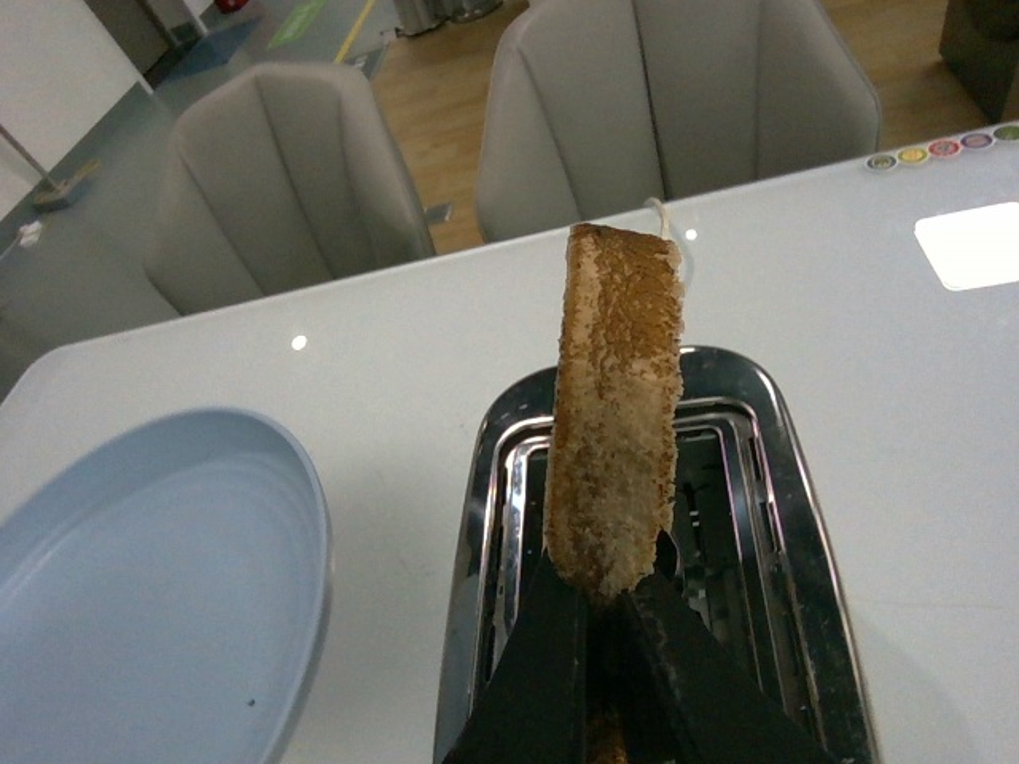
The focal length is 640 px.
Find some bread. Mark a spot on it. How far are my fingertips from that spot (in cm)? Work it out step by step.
Where the fingertips would meet: at (561, 531), depth ≈ 10.0 cm
Bread: at (610, 481), depth ≈ 8.7 cm
Ahead = object depth - fingertip depth = 8.7 - 10.0 = -1.3 cm
Right of the fingertips ≈ 0.6 cm
Down from the fingertips ≈ -1.0 cm
Straight-line distance = √(ahead² + right² + down²) = √((-1.3)² + 0.6² + (-1.0)²) = 1.7 cm
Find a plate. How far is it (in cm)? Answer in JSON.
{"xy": [164, 572], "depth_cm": 25.5}
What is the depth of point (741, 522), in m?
0.256
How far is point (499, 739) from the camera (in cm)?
6.0
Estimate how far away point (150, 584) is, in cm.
25.3
